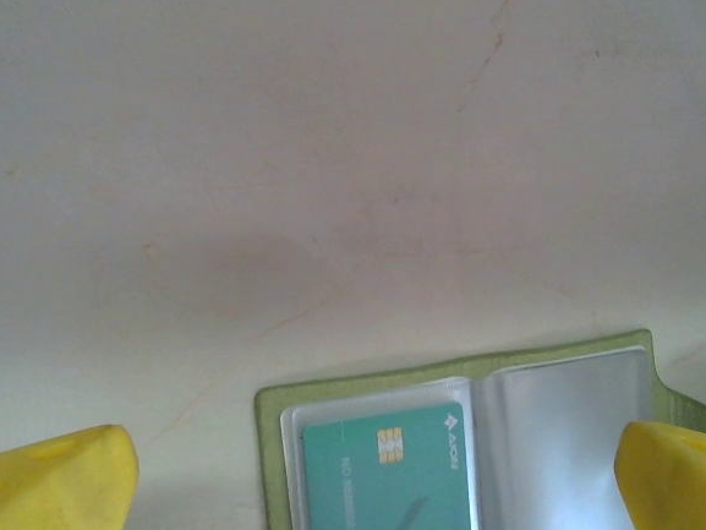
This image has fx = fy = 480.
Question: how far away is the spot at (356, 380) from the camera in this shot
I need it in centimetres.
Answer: Around 16.5 centimetres

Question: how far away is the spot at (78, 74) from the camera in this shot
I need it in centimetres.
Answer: Around 14.6 centimetres

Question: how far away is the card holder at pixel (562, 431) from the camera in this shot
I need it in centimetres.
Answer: Around 17.6 centimetres

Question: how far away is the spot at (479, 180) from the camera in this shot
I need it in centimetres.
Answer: Around 17.7 centimetres

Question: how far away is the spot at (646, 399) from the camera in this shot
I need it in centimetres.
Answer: Around 19.0 centimetres

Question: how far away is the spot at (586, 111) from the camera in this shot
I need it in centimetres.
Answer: Around 18.7 centimetres

